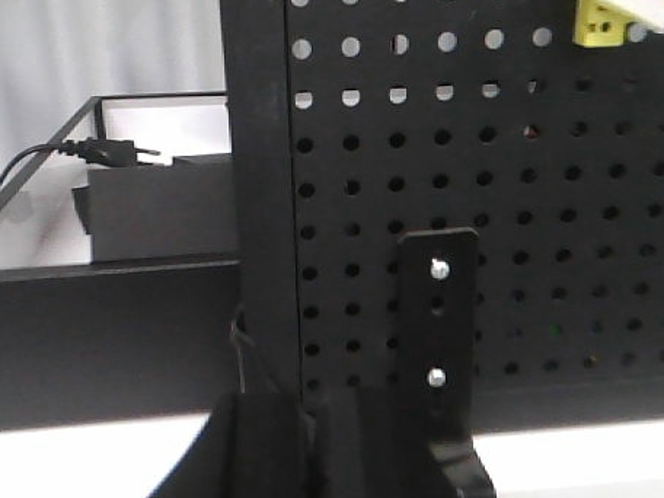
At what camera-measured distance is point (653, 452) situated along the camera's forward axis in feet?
0.964

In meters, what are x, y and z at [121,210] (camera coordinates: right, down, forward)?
(-0.088, -0.016, 0.299)

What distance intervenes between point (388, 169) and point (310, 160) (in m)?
0.027

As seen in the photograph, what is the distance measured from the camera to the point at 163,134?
0.662 meters

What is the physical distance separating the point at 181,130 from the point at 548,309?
0.464m

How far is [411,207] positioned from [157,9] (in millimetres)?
731

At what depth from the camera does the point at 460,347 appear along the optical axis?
0.914 ft

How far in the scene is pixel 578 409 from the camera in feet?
0.987

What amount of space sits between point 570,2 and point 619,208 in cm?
7.7

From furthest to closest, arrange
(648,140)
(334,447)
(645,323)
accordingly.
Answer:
1. (645,323)
2. (648,140)
3. (334,447)

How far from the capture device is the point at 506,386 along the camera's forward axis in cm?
29.2

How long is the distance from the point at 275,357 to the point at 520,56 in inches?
5.45

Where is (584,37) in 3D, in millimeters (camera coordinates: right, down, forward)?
(81, -68, 234)

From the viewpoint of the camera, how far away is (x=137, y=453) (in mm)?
296

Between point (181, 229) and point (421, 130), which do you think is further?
point (181, 229)

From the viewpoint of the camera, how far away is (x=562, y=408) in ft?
0.983

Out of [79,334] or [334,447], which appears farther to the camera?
[79,334]

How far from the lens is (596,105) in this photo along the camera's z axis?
9.89 inches

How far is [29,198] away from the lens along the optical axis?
0.420 meters

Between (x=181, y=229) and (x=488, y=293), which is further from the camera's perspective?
(x=181, y=229)

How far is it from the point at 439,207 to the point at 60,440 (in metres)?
0.187

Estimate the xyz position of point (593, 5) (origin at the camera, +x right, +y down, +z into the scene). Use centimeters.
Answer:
(8.2, -7.6, 23.0)

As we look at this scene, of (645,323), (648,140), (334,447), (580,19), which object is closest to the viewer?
(334,447)
